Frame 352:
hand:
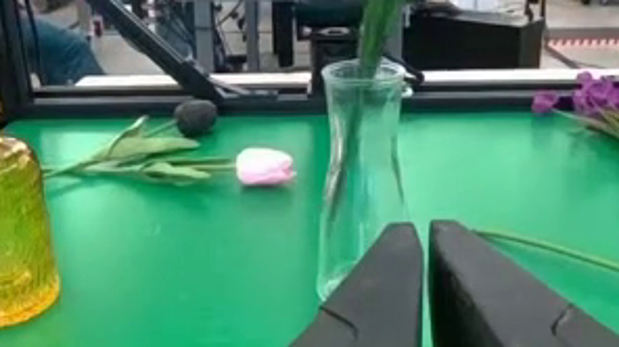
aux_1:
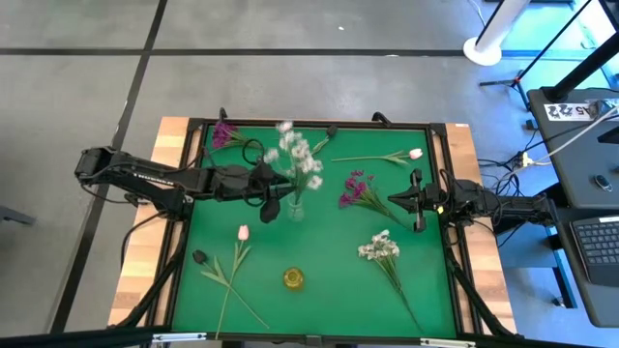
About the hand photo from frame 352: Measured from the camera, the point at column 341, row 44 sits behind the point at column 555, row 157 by 10.0 cm.
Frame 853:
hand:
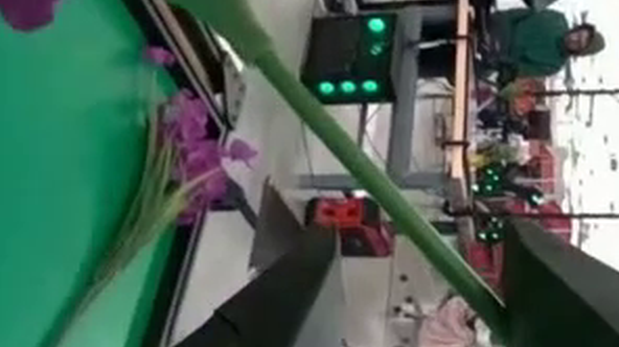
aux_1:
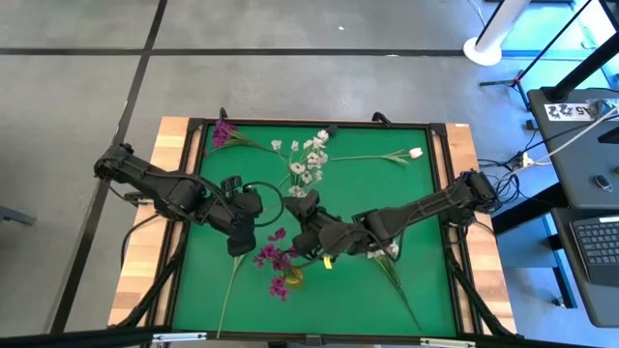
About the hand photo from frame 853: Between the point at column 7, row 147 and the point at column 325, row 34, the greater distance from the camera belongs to the point at column 325, row 34.
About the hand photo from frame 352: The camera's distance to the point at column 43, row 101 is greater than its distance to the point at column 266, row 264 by 34.3 cm.
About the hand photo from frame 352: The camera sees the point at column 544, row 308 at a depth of 7.3 cm.
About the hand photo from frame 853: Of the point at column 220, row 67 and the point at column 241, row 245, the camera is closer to the point at column 220, row 67.
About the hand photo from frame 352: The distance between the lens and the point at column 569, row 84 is 80.7 cm.
